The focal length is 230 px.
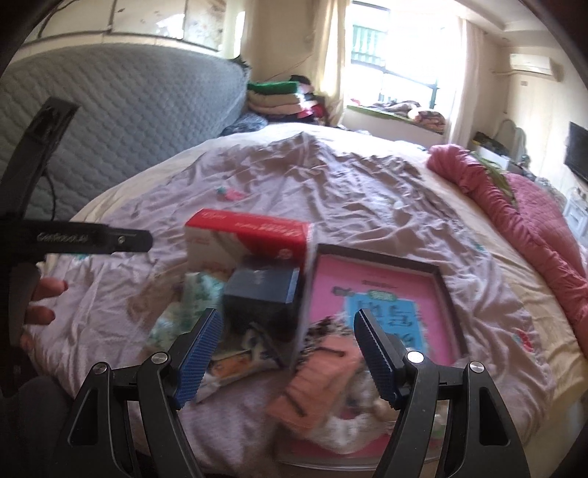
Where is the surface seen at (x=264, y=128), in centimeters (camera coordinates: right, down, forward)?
(-17.0, -82.3, 135.5)

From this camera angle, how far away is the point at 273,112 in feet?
5.300

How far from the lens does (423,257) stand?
399 mm

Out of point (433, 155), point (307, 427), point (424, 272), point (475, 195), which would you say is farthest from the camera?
point (433, 155)

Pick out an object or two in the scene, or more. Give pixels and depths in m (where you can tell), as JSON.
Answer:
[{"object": "pink book", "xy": [386, 294], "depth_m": 0.313}, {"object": "patterned cloth", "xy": [327, 327], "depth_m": 0.237}, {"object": "dark shallow box", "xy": [445, 279]}]

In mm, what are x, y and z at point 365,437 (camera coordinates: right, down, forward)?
(70, 173, 150)

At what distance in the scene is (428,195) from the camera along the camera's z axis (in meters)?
0.620

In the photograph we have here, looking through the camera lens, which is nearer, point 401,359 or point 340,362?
point 401,359

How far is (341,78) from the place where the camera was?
1.924 m

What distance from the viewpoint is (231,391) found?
7.72 inches

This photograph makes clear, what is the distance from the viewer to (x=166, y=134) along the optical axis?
0.772 m

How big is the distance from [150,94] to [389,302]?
1.030 metres

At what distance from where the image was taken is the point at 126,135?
55.8cm

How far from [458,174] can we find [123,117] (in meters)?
1.400

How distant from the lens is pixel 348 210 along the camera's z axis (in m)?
0.520

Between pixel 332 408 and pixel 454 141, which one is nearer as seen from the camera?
pixel 332 408

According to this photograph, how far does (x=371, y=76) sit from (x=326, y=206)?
3.380 metres

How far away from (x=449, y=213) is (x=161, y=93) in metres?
1.172
